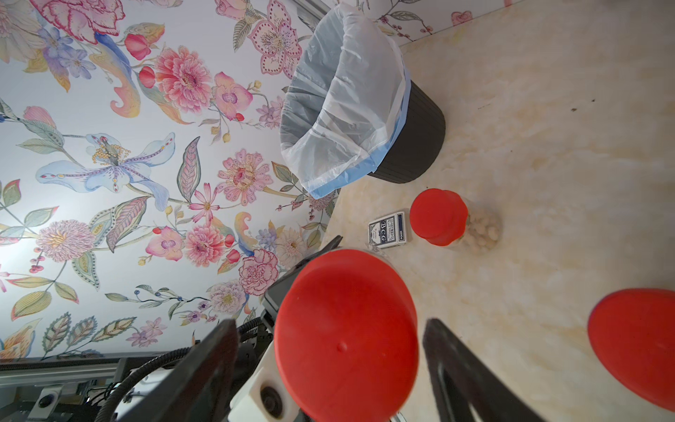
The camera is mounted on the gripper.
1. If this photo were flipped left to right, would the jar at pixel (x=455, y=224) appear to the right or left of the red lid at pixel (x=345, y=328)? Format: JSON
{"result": "left"}
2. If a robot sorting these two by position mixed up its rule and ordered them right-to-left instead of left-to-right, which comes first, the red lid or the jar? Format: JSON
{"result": "the jar"}
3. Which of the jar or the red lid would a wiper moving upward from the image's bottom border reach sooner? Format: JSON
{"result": "the red lid"}
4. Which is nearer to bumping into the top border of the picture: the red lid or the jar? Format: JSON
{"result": "the jar"}
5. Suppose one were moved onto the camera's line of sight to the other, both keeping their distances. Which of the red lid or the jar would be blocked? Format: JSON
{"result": "the jar"}
